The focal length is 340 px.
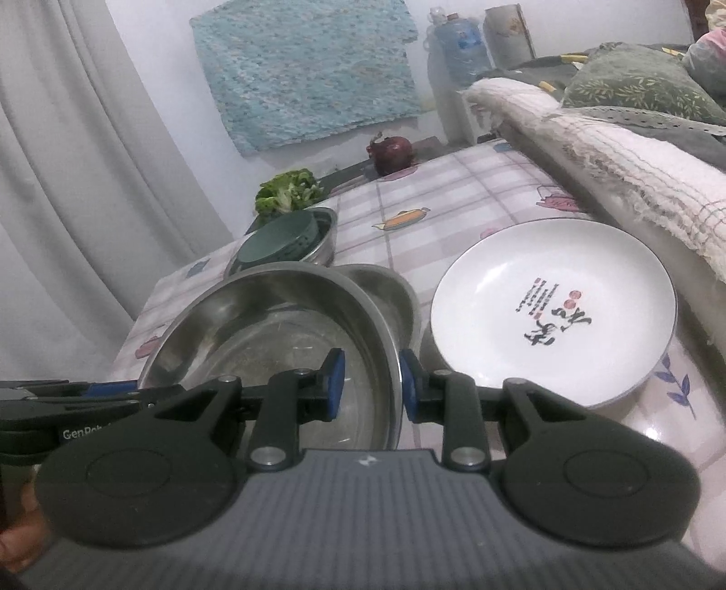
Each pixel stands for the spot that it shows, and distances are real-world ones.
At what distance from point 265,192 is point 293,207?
0.106 m

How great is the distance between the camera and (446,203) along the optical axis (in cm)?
43.6

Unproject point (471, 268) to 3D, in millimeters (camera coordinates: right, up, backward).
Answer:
(86, 7, -274)

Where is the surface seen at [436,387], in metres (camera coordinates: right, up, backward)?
(0.020, -0.033, -0.096)

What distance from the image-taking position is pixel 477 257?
27.9cm

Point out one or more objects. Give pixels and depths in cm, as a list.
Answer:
- white printed plate (553, 308): 22.6 cm

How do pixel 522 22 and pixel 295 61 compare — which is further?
pixel 295 61

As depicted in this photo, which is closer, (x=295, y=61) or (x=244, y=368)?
(x=244, y=368)

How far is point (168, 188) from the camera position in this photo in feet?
5.338

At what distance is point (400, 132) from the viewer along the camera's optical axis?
2.046m

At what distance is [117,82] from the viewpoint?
1.225 m

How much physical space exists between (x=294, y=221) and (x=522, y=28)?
1.942m

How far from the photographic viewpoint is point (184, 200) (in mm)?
1684

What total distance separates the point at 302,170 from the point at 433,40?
1513mm

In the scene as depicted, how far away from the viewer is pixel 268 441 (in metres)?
0.061

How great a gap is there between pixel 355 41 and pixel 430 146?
1.411 metres

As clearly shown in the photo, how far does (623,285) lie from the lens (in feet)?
0.665
